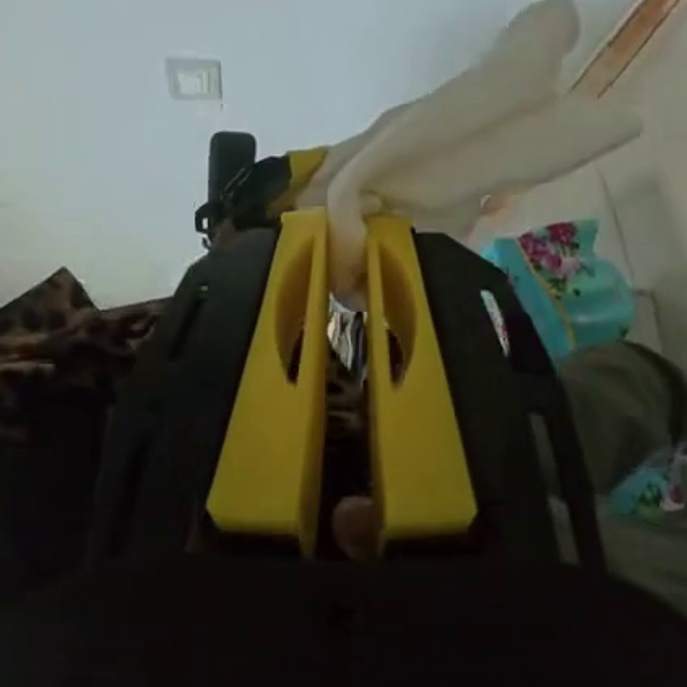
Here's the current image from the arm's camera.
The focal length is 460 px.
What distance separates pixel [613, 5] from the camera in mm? 804 mm
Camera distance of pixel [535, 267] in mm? 911 mm
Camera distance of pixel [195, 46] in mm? 980 mm
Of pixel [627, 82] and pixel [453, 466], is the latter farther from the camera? No
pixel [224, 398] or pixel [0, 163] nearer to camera Pixel [224, 398]
